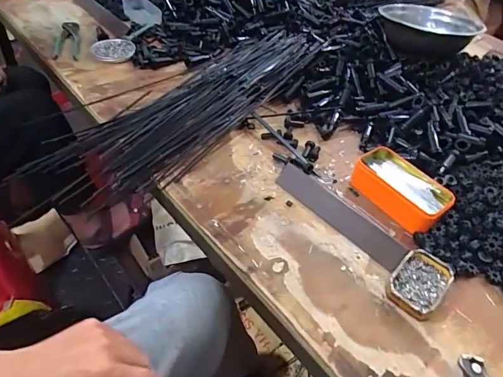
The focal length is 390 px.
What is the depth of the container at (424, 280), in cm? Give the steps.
Edges: (436, 257), (401, 308)
Physical span parallel to the image plane ≈ 7.9 cm
Span in pixels = √((436 - 401)² + (308 - 257)²) = 62 px
Depth = focal length · physical span / span in pixels = 390 · 7.9 / 62 = 49.7 cm
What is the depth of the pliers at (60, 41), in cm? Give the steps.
Edges: (78, 23), (73, 59)
Physical span parallel to the image plane ≈ 8.0 cm
Span in pixels = √((78 - 73)² + (59 - 23)²) = 36 px
Depth = focal length · physical span / span in pixels = 390 · 8.0 / 36 = 86.7 cm
